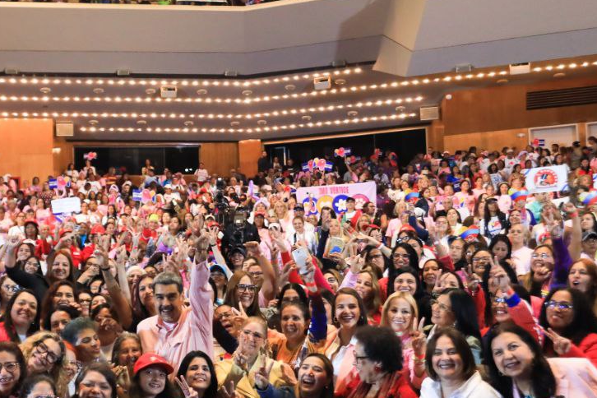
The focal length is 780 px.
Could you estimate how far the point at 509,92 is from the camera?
20.4m

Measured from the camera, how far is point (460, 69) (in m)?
17.4

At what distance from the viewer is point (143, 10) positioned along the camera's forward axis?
58.7ft

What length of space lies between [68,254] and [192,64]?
43.3 ft

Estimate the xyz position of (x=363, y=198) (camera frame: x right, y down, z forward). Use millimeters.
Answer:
(932, -3, 11220)

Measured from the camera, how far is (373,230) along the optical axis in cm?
852

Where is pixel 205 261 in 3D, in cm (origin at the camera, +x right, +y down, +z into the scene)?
(-57, 38, 471)

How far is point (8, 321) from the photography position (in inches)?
179

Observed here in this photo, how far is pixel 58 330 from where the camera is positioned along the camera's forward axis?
4.57 m

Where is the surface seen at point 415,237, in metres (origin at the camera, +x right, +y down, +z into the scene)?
(1.11, 0.37, 7.45)

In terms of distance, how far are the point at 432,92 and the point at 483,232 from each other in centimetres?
1226

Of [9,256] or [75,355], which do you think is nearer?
[75,355]

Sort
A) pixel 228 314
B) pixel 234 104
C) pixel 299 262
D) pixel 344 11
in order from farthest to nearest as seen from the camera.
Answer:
pixel 234 104, pixel 344 11, pixel 299 262, pixel 228 314

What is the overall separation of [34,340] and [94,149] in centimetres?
2138

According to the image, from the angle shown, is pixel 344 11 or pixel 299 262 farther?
pixel 344 11

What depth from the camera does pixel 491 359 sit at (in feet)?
12.3

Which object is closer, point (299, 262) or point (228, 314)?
point (228, 314)

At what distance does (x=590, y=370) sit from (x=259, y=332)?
1.62m

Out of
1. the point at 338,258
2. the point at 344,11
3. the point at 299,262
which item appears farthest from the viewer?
the point at 344,11

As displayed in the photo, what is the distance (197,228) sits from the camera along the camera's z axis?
19.0 feet

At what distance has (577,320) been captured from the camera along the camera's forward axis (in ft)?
13.2

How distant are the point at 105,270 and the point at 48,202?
9584 millimetres

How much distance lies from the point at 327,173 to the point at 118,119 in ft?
27.2
